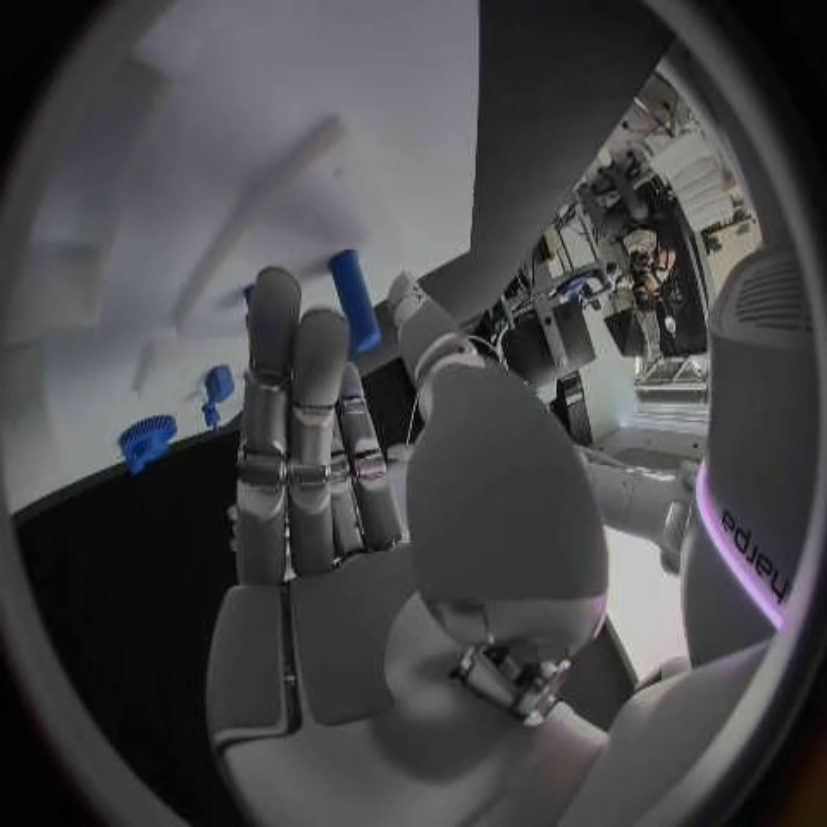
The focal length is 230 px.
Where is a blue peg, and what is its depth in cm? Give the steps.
Position in the image: (354, 295)
Edge pixels: (340, 305), (370, 297)
Apparent span = sqrt((370 - 340)^2 + (305 - 297)^2) = 31 px
Actual span: about 1.6 cm
Distance from the camera = focal length * actual span / apparent span = 230 * 1.6 / 31 = 11.9 cm
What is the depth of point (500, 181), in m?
0.113
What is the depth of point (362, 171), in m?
0.073
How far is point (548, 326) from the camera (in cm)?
103.7
